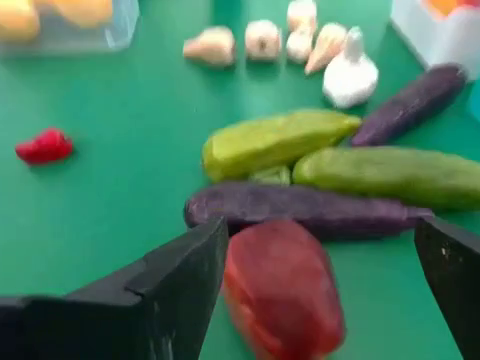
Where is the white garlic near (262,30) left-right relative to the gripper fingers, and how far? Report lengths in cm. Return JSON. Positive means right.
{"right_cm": -4.3}
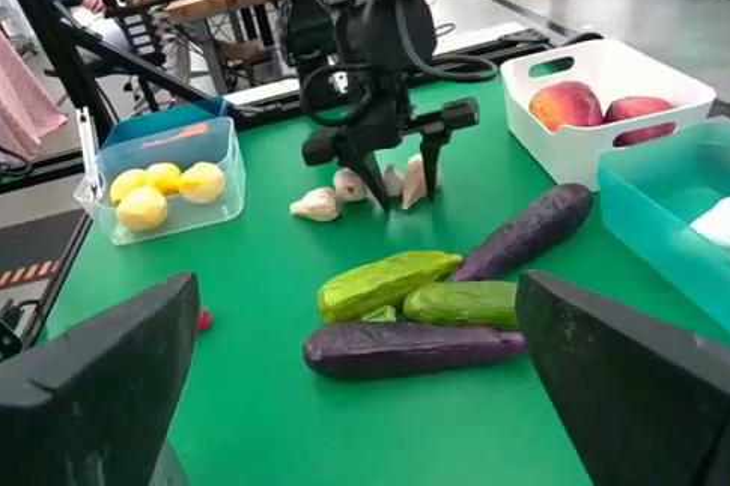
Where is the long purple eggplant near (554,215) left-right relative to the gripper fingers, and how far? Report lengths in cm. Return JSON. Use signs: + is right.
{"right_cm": 20.0}
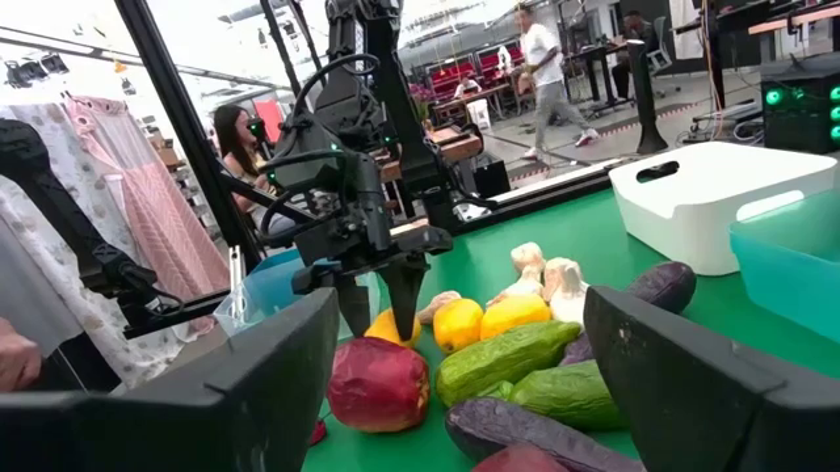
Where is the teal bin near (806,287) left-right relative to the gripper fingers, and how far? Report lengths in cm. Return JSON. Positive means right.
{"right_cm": 25.8}
